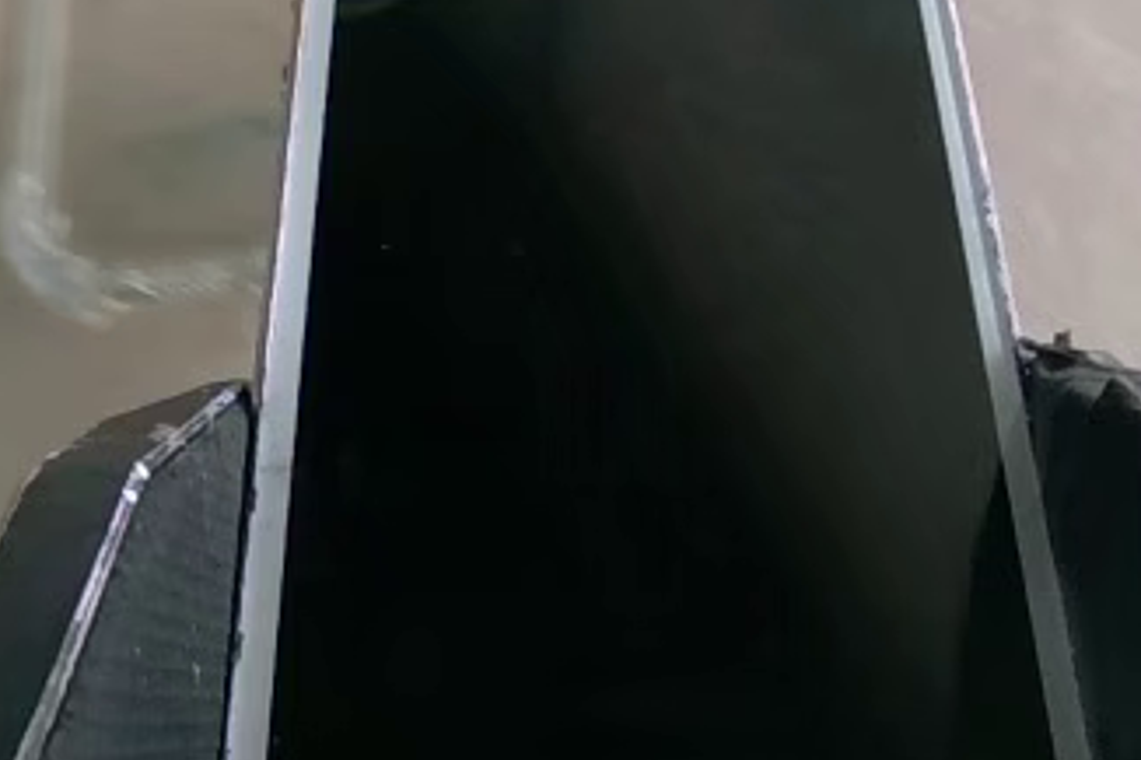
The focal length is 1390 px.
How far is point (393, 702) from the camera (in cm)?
8.7
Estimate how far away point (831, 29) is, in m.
0.114
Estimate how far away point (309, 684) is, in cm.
8.7
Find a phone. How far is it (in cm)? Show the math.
Position in the image: (645, 383)
Opposite edges: (257, 448), (1030, 448)
Size in pixels = 1030 - 257 = 773 px
Physical size: about 5.3 cm
Distance = focal length * physical size / size in pixels = 1390 * 5.3 / 773 = 9.5 cm
